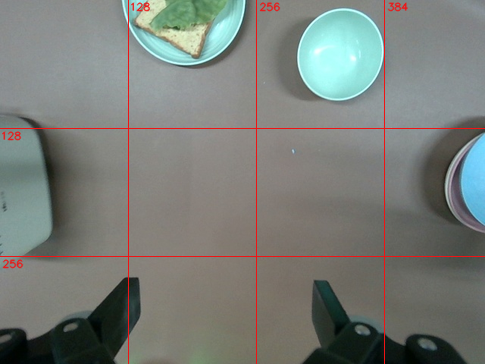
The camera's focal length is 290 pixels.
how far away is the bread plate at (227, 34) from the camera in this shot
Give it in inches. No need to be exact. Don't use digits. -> nineteen inches
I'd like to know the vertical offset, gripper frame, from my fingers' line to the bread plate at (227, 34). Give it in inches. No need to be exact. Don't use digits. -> up by eleven inches
